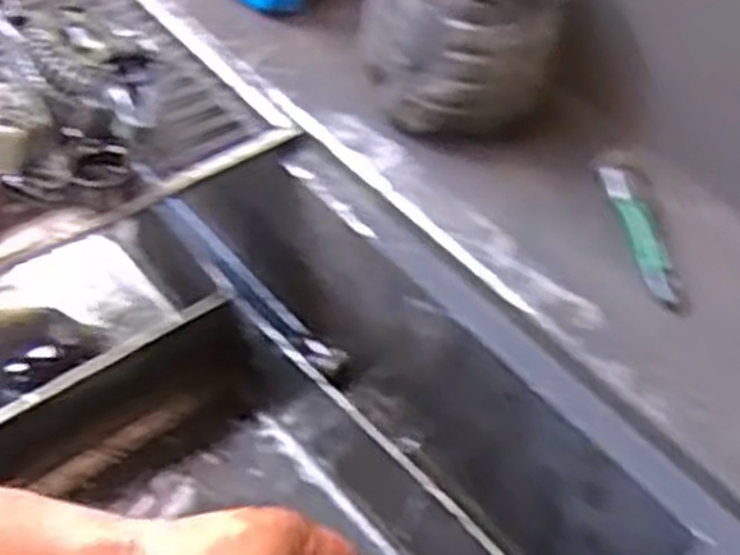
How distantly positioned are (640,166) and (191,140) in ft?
1.281

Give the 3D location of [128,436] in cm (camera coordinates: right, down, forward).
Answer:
(-21.4, 13.8, 89.0)

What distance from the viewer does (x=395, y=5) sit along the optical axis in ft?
2.892

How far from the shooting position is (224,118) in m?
0.929

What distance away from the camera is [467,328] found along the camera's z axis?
83.0 cm

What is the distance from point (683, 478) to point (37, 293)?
61.8 cm

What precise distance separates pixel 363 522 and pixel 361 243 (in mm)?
238

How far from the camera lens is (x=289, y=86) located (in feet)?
3.193

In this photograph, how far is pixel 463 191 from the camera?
2.906ft

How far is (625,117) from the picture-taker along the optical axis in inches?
35.09

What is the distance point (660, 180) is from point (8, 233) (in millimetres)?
545

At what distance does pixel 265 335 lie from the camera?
868mm

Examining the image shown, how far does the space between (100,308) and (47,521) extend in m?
0.585

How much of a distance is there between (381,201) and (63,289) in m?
0.348

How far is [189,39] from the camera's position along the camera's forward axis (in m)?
0.982

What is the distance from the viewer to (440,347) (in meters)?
0.860

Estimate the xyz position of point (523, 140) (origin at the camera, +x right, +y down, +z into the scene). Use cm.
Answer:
(13.4, -12.5, 93.2)

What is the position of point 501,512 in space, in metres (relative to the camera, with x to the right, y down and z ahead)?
(0.111, 0.203, 0.934)
